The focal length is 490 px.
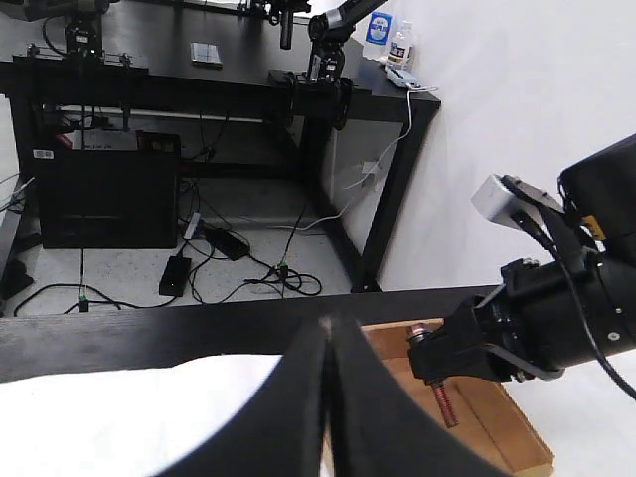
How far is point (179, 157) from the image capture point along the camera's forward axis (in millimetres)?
1621

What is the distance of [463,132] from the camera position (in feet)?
4.13

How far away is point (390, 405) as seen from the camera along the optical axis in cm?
7.9

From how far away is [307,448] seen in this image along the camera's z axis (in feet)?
0.22

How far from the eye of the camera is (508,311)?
302 mm

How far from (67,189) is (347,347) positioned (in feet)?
5.36

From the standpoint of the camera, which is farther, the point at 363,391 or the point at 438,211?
the point at 438,211

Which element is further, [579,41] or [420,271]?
[420,271]

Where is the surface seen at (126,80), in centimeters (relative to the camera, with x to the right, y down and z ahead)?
(-40.4, -28.7, 104.1)

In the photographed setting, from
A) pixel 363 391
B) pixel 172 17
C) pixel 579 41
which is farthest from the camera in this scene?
pixel 172 17

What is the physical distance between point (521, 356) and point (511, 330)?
0.61 inches

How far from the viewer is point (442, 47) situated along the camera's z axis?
1343 mm

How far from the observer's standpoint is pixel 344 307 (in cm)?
52.7

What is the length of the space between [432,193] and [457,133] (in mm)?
192

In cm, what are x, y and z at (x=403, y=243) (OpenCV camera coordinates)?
(27.1, 8.5, 156.4)

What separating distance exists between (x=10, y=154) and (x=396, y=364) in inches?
76.06

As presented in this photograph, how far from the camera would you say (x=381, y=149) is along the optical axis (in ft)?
5.28

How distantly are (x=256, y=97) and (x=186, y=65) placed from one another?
0.18 m

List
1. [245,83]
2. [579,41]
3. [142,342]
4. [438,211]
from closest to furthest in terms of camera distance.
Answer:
[142,342], [579,41], [245,83], [438,211]

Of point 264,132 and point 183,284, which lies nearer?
point 183,284

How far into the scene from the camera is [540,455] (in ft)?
1.22

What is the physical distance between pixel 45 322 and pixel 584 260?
1.405ft

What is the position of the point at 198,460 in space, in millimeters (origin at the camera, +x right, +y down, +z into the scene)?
(-15, 31, 63)
